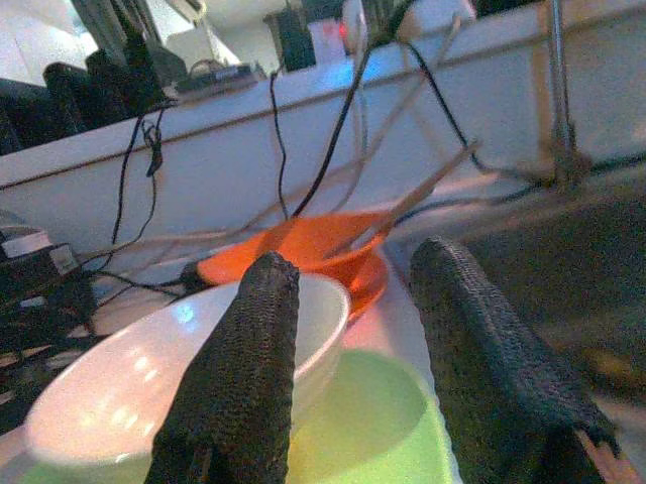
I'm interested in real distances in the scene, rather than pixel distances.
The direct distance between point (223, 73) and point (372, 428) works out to 42.6cm.
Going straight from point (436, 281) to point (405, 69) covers 49.8cm.
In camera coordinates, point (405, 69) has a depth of 51.9cm.
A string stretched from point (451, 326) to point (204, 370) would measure 4.4cm.
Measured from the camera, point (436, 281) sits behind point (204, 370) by 2.2cm.
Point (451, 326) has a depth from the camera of 7.6cm.
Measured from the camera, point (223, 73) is 48.2cm away.
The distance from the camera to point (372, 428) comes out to 22.0cm.
